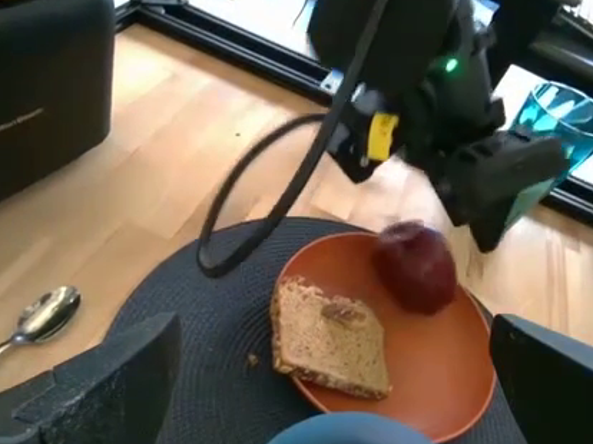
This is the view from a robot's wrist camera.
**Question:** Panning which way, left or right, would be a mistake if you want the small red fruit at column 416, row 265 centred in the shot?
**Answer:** left

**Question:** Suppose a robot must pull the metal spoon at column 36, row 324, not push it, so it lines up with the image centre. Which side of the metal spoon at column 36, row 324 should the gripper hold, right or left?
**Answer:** right

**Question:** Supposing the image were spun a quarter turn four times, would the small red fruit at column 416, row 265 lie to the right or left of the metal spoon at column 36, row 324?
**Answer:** right

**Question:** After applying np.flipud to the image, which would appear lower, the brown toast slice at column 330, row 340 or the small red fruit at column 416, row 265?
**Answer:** the small red fruit

